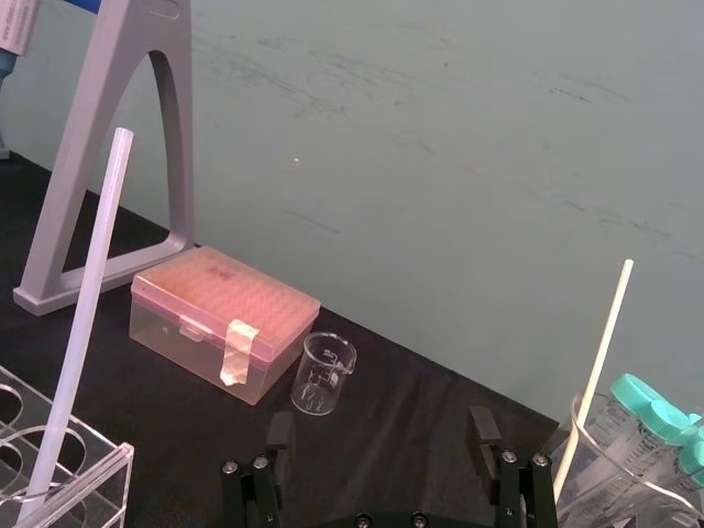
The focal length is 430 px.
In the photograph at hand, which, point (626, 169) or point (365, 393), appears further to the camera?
point (626, 169)

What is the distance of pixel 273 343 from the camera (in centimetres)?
28.8

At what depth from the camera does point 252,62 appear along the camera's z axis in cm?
67.2

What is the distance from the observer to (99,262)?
172 millimetres

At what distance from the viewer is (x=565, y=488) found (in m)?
0.26

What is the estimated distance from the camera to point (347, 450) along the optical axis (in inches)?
11.63

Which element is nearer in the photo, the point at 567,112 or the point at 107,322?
the point at 107,322

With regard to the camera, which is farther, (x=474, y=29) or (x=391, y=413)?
(x=474, y=29)

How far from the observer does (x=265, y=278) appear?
354mm

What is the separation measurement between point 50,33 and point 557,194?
2.946ft

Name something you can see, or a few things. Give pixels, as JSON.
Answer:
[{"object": "small glass beaker", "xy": [322, 374]}]

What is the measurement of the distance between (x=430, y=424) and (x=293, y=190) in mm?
484

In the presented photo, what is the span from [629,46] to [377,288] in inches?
18.61

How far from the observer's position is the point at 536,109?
573 millimetres

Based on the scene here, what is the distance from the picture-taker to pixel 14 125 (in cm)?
86.0

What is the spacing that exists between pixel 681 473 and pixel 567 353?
1.540 ft

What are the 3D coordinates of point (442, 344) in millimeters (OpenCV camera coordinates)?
(145, 124, 727)

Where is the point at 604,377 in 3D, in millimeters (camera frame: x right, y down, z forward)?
(376, 162, 651)
